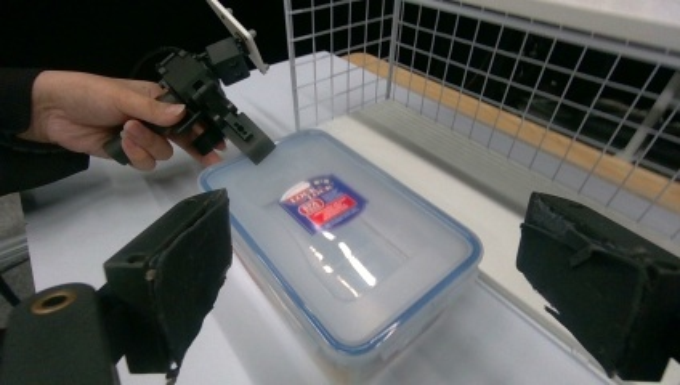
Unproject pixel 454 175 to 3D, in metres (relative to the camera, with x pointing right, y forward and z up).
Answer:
(0.120, 0.364, 0.017)

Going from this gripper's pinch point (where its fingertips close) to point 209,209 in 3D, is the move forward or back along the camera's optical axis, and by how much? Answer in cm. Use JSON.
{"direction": "back", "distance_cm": 2.9}

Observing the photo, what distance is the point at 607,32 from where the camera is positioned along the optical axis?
155mm

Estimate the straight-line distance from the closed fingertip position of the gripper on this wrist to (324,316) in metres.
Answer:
0.10

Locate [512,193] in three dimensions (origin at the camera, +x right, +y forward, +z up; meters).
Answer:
(0.172, 0.345, -0.001)

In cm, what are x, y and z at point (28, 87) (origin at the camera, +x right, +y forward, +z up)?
(-24.7, 27.4, 8.3)

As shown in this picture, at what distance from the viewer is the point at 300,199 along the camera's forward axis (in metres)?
0.25

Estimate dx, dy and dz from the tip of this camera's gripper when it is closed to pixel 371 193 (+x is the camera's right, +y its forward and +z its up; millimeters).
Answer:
(15, 146, 6)

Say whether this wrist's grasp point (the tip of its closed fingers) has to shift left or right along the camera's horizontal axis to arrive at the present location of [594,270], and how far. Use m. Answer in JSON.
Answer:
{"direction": "right", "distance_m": 0.039}

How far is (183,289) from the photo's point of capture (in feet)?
0.23

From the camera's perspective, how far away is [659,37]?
0.14 meters

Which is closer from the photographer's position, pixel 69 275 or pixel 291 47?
pixel 69 275

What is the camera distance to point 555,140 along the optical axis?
425 millimetres

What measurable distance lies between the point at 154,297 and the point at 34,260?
12.42 inches

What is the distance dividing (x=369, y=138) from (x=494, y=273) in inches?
8.26

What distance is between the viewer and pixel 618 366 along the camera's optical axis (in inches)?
2.43

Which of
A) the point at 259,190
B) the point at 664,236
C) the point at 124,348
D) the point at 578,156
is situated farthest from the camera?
the point at 578,156

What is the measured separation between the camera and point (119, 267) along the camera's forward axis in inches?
2.40

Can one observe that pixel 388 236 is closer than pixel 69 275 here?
Yes

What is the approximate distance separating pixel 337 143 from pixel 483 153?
0.19m

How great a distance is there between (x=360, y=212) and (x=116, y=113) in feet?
0.74

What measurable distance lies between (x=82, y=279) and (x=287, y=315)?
167 mm

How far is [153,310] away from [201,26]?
639 millimetres

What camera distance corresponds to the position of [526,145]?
1.369ft

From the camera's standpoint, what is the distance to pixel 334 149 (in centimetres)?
29.9

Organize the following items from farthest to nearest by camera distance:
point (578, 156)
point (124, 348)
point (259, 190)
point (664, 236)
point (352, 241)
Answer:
point (578, 156) → point (664, 236) → point (259, 190) → point (352, 241) → point (124, 348)
